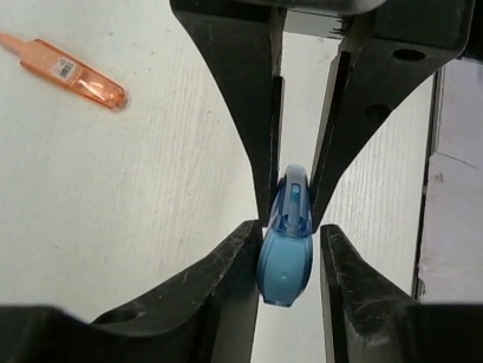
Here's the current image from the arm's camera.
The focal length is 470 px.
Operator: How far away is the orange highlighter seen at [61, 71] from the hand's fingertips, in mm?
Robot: 306 mm
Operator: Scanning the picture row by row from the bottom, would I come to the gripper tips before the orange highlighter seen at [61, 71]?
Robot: yes
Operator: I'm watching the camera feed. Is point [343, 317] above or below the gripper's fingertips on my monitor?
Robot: below
